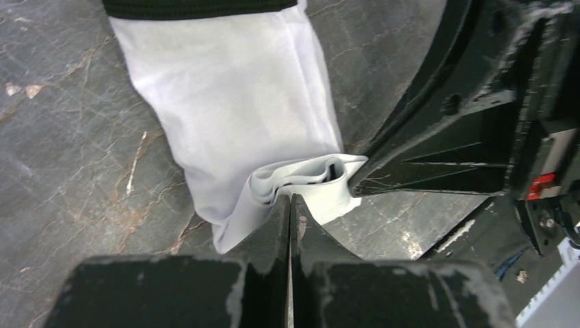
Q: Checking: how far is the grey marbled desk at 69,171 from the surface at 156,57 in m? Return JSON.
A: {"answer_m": 0.069}
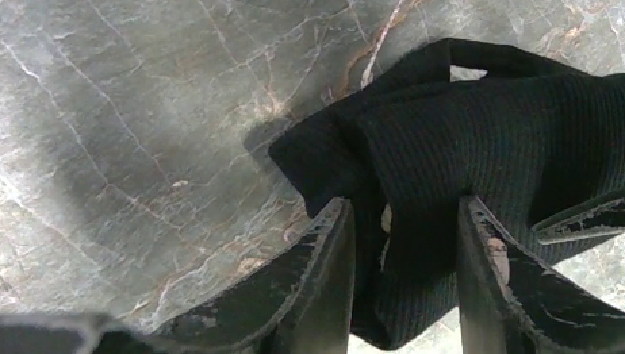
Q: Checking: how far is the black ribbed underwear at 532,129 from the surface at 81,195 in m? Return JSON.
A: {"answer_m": 0.106}
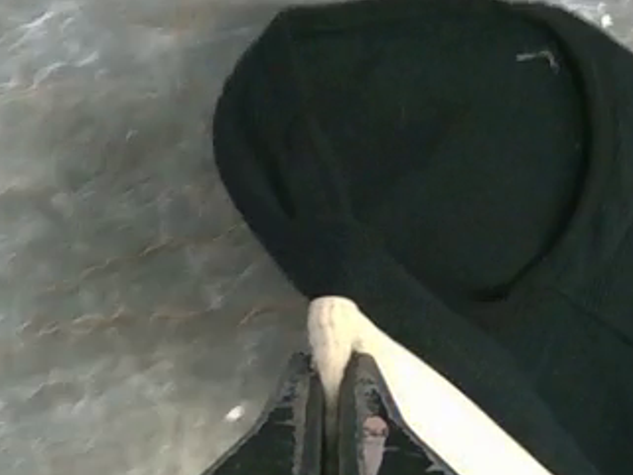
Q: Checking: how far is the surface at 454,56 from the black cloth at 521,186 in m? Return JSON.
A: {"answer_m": 0.046}
